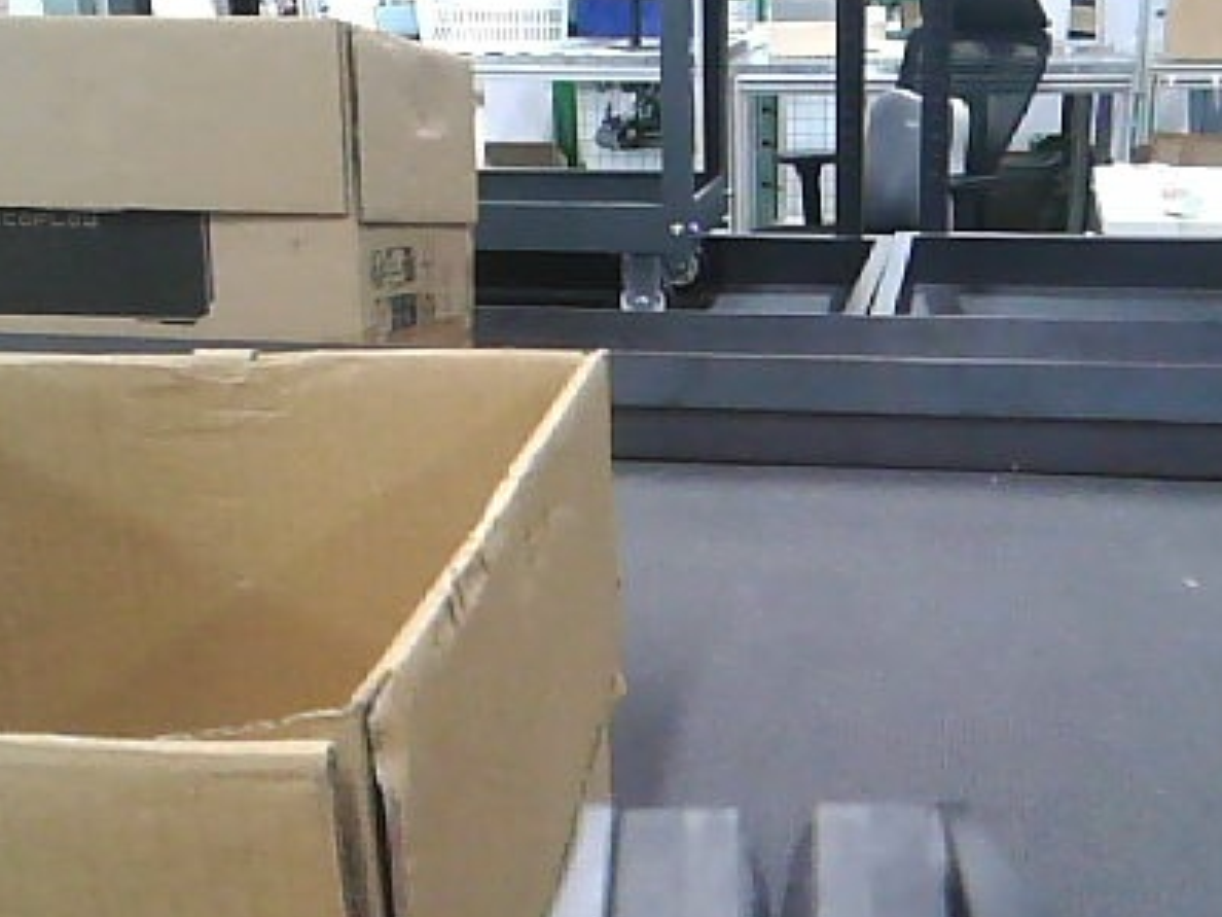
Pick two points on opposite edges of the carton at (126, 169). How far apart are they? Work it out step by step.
Physical size: about 22.6 cm
Opposite edges: (126, 20), (126, 331)
Size in pixels = 331 - 20 = 311 px
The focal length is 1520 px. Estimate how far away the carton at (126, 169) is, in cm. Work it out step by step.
Distance = focal length * physical size / size in pixels = 1520 * 22.6 / 311 = 110.5 cm
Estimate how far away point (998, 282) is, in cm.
177.8
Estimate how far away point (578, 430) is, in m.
0.507
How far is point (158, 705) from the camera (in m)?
0.632
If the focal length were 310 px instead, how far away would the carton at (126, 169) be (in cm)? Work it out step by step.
Distance = focal length * physical size / size in pixels = 310 * 22.6 / 311 = 22.5 cm
